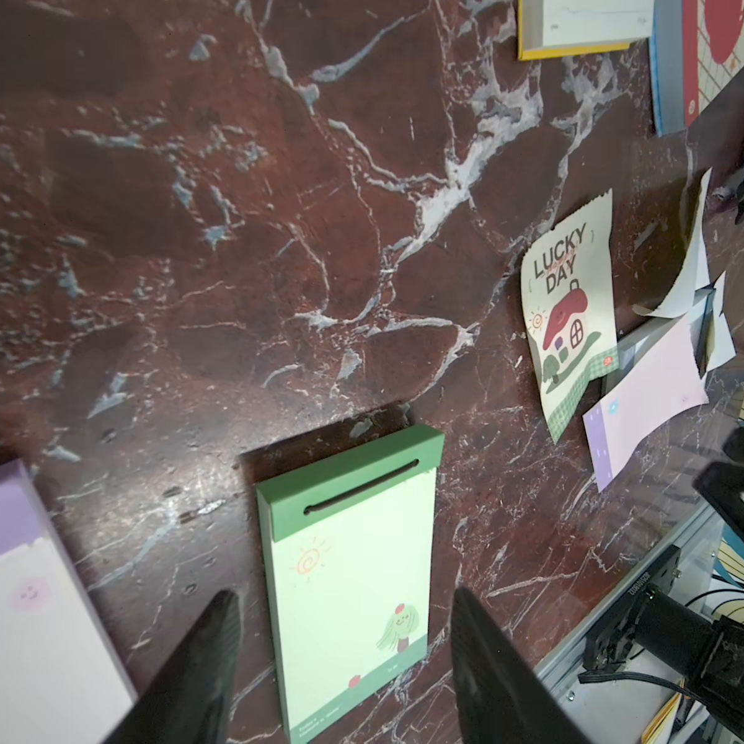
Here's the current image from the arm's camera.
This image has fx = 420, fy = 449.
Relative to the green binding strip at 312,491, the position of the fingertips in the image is lower.
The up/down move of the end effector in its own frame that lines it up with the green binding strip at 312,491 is 29 mm down.
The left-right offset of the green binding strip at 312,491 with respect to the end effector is 12 mm left.
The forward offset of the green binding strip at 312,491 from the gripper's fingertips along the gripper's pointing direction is 67 mm.
